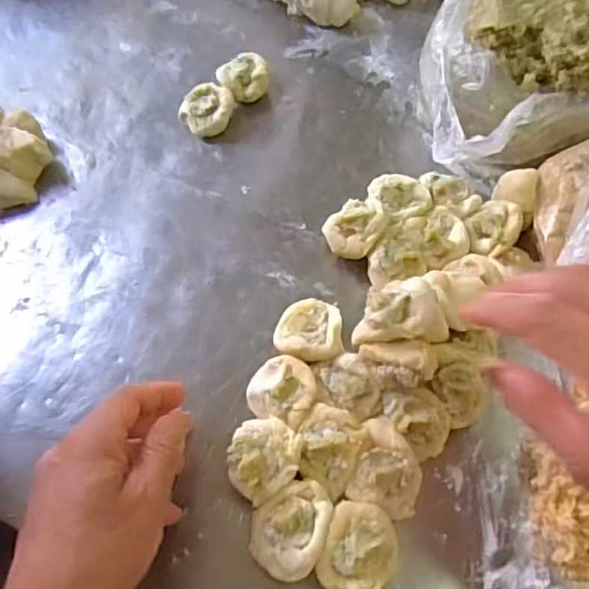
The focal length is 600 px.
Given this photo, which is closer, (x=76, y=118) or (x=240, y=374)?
(x=240, y=374)

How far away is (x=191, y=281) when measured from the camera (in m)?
0.474

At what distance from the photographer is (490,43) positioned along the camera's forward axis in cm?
47.9

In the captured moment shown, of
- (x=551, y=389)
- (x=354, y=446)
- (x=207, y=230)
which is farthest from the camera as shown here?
(x=207, y=230)

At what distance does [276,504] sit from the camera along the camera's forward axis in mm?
371

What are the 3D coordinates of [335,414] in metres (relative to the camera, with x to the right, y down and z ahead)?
(0.027, 0.078, 0.391)

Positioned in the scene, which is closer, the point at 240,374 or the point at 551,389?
the point at 551,389

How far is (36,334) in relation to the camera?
45.5 centimetres

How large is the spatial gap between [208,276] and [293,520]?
20.2 cm

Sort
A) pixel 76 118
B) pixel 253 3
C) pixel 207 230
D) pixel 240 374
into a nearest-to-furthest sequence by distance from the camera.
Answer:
pixel 240 374 < pixel 207 230 < pixel 76 118 < pixel 253 3

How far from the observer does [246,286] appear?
1.536 ft

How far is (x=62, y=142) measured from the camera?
54.9 centimetres

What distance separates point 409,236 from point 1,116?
1.215ft

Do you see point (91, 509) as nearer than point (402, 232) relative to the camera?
Yes

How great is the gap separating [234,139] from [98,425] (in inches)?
12.52

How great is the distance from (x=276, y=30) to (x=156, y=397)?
0.420 meters

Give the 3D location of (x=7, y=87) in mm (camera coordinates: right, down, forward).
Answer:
(-279, -202, 583)

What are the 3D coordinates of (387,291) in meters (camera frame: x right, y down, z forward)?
(0.062, -0.002, 0.400)

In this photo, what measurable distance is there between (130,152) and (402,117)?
0.837 feet

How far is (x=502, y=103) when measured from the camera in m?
0.481

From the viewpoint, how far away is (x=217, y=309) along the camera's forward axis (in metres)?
0.461

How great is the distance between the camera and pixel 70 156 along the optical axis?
21.37 inches

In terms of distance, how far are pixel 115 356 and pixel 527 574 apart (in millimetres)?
312
